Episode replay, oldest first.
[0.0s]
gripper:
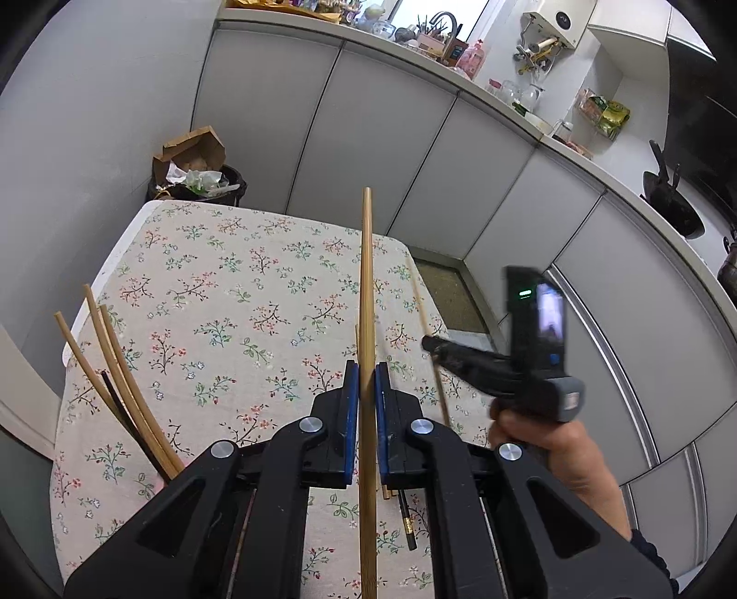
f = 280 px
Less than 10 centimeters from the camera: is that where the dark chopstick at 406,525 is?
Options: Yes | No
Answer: No
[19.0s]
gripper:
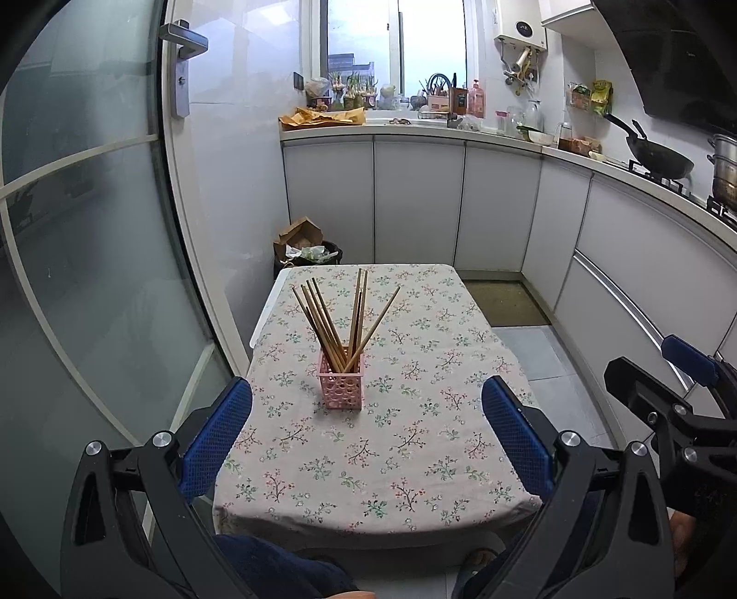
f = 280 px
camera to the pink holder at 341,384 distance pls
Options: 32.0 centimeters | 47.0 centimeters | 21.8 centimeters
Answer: 47.0 centimeters
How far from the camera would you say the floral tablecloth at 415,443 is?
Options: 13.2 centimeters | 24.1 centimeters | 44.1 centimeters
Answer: 44.1 centimeters
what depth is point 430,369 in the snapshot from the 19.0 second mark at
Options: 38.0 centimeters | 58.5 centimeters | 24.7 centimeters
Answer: 58.5 centimeters
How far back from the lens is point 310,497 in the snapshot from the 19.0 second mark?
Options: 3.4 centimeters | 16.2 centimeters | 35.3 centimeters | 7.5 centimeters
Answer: 35.3 centimeters
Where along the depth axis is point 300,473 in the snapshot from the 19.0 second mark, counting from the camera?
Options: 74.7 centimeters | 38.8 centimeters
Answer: 38.8 centimeters
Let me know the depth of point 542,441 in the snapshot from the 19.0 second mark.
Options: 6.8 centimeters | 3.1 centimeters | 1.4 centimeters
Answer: 6.8 centimeters
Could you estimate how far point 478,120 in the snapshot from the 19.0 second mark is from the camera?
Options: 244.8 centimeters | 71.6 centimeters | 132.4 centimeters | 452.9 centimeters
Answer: 132.4 centimeters
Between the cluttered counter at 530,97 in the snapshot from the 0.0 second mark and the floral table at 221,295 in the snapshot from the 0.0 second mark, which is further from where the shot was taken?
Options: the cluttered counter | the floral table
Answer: the cluttered counter
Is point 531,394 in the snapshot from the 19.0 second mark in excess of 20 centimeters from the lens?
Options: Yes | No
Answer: Yes
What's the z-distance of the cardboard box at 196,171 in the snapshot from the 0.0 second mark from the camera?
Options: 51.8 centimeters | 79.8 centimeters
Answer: 51.8 centimeters
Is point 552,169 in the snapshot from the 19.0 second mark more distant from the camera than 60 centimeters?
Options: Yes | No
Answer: Yes
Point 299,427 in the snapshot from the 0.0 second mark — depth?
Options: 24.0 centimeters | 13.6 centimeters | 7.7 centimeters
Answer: 7.7 centimeters
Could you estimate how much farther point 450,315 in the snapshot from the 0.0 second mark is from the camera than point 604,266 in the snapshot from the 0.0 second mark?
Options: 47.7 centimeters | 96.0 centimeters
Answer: 47.7 centimeters
